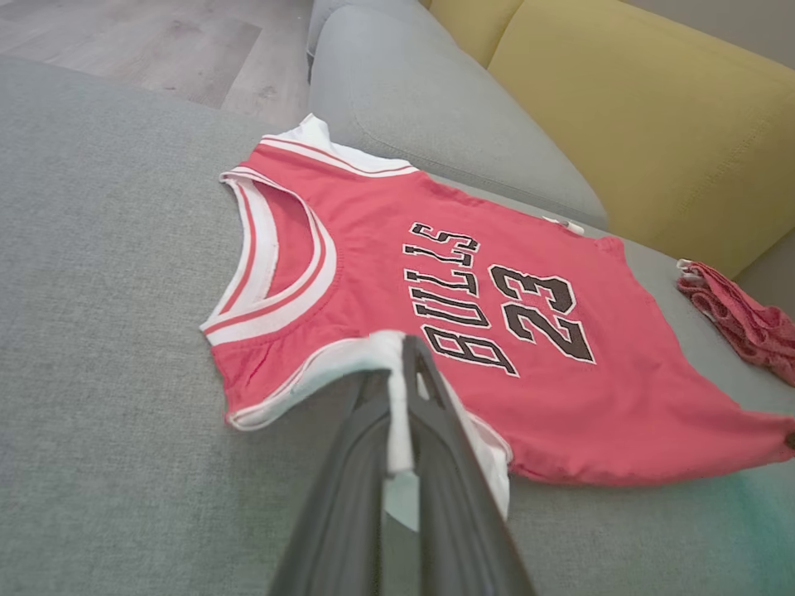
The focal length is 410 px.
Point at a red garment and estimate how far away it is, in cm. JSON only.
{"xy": [773, 344], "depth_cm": 42.2}
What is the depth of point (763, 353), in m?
0.43
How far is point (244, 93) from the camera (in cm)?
136.9
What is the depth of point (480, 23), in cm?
165.0
